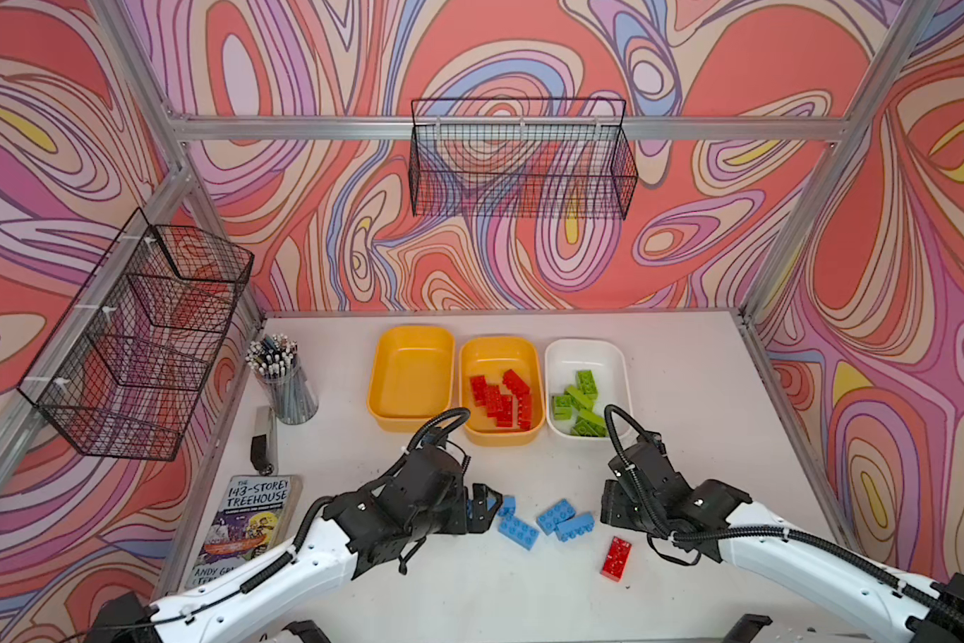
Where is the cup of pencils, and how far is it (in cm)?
(274, 360), 91.5 cm
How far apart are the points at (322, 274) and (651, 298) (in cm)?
79.2
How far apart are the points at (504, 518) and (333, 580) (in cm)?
42.7
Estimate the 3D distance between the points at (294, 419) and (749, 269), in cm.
106.9
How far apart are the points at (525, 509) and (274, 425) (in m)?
0.52
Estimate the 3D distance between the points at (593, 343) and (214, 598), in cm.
85.0
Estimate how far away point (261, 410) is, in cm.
102.7
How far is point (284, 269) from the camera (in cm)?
119.1
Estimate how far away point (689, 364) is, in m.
1.16
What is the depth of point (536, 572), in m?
0.86
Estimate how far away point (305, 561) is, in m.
0.51
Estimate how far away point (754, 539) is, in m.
0.54
